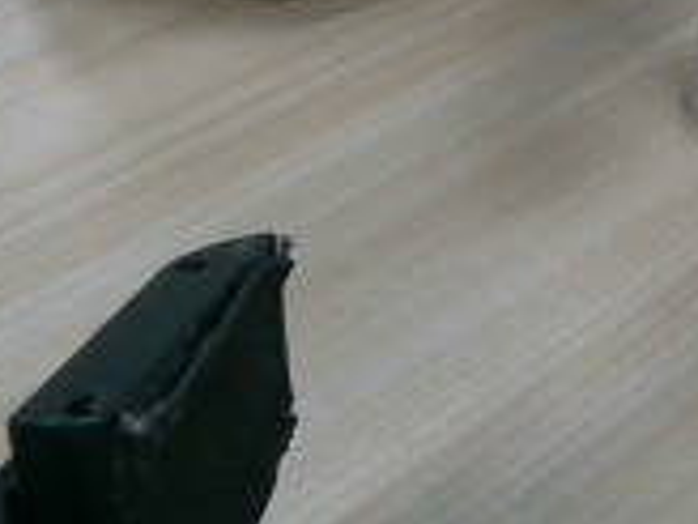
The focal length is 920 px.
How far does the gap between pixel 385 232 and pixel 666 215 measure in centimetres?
4.9

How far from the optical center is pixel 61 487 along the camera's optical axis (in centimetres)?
7.0

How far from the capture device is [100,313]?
153 mm

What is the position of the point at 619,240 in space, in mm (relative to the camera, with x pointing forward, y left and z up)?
(152, -46, 4)

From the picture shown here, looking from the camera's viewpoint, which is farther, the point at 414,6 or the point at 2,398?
the point at 414,6

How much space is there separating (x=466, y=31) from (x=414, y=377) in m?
0.07

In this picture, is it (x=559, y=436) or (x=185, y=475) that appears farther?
(x=559, y=436)

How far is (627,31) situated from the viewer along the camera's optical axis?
0.18 m

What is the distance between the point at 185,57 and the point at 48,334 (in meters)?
0.06

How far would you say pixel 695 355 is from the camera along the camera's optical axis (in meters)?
0.14

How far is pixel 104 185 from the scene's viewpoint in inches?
6.53

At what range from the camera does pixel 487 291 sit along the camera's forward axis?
0.15 m

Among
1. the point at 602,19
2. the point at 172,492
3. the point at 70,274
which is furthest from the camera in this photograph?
the point at 602,19

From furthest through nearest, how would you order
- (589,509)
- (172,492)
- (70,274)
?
(70,274) → (589,509) → (172,492)

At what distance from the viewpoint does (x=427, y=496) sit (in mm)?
133

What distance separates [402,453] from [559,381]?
26 mm

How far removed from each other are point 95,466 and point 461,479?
7.6 centimetres

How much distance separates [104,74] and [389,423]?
0.09 metres

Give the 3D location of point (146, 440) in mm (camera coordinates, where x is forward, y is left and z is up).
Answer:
(69, 14, -12)

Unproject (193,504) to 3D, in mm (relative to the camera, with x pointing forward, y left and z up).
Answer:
(76, 11, -19)

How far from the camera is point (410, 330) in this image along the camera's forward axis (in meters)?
0.15

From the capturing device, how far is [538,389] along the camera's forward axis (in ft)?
0.46

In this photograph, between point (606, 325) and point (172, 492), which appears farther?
point (606, 325)
